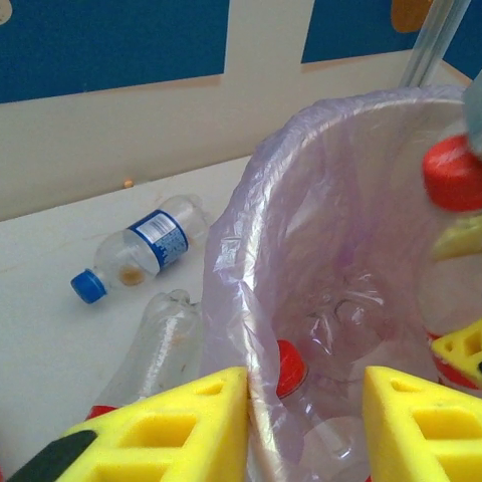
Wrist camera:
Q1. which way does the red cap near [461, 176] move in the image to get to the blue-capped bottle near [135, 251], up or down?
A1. down

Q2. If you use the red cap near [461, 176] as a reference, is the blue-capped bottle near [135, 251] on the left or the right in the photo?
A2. left

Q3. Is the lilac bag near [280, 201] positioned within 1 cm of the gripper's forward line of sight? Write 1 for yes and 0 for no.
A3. 0

